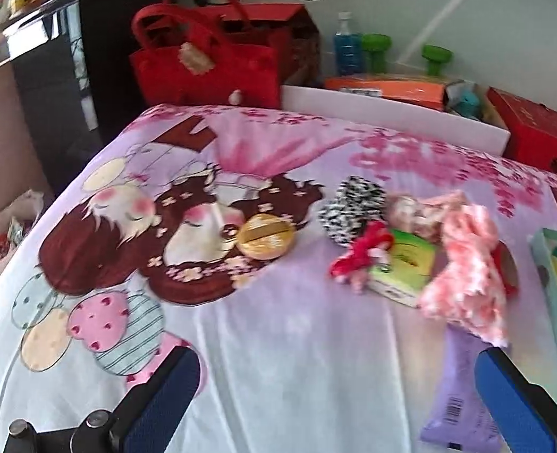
what depth is the red bow @ x=363, y=252 at
Use millimeters. -> 251
between the round yellow compact @ x=266, y=236 and the pink-white fluffy cloth @ x=470, y=274 which is further from camera -> round yellow compact
Length of the straight line joining the round yellow compact @ x=266, y=236 and the green box @ x=402, y=265 in millimeters? -> 120
Checking: how far is the black-white scrunchie @ x=352, y=206 from my camera right now in millimeters? -> 270
What's the z-distance of the purple wipes pack @ x=458, y=395 from the camera in millimeters? -> 171
What distance is point x=327, y=201 from the camera at in millimeters? -> 348
Would you say the red bag @ x=203, y=55 sits under 700 mm away from the camera? Reply YES or NO. -> YES
